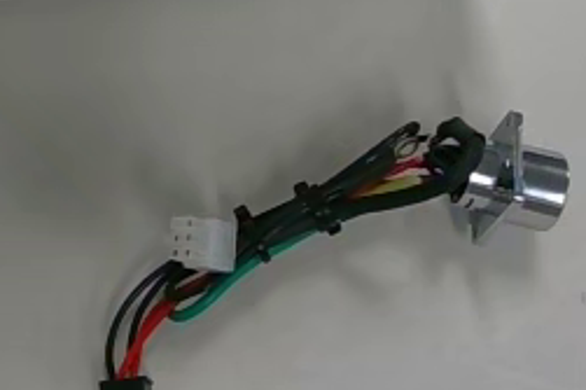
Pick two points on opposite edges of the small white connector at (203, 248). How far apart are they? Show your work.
True span ≈ 1.5 cm
Edges: (203, 218), (203, 272)
Span in pixels = 272 - 218 = 54 px
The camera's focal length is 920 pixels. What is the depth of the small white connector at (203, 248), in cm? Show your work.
Distance = focal length × true span / span in pixels = 920 × 1.5 / 54 = 25.6 cm
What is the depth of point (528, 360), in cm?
28.5
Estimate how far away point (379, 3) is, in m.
0.338
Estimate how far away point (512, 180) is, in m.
0.276
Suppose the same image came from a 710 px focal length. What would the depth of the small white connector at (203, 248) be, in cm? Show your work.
Distance = focal length × true span / span in pixels = 710 × 1.5 / 54 = 19.7 cm
